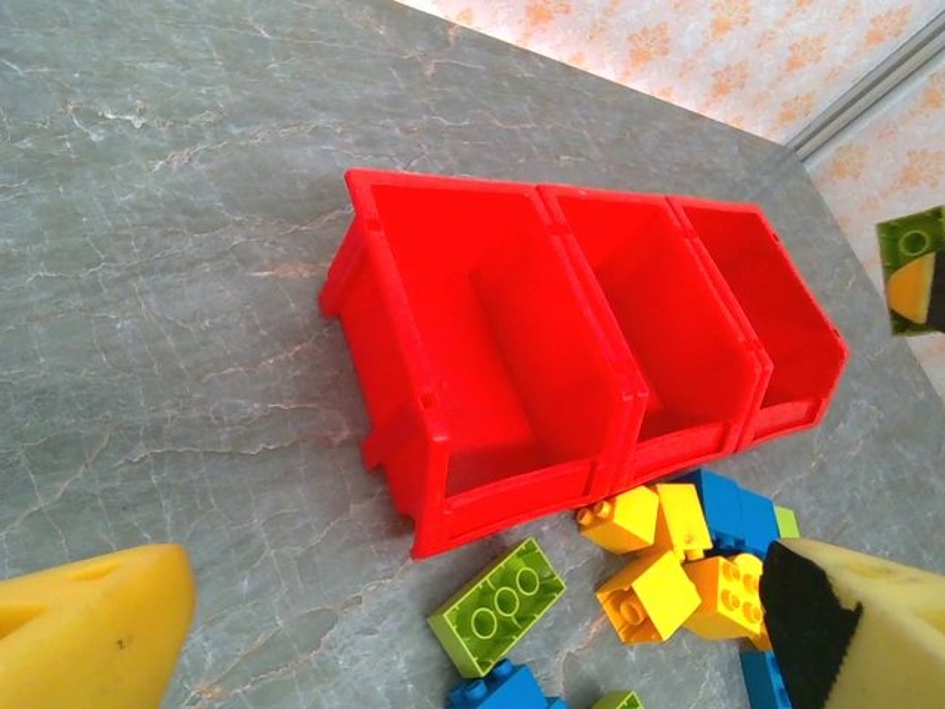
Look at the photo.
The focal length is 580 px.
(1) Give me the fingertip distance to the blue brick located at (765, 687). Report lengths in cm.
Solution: Approximately 33.2 cm.
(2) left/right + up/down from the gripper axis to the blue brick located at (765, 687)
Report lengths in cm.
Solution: Right by 17.0 cm, down by 24.4 cm.
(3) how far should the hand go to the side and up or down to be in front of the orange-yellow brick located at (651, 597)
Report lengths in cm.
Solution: Right by 9.4 cm, down by 17.2 cm.
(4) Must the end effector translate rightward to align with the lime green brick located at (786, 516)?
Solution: Yep.
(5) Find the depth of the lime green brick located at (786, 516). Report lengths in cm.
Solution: Approximately 38.4 cm.
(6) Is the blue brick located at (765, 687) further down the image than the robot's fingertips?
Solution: Yep.
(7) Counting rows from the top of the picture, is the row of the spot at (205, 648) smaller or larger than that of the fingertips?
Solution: Larger.
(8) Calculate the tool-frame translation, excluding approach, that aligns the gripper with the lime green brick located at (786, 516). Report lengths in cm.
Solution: Right by 20.9 cm, down by 19.1 cm.
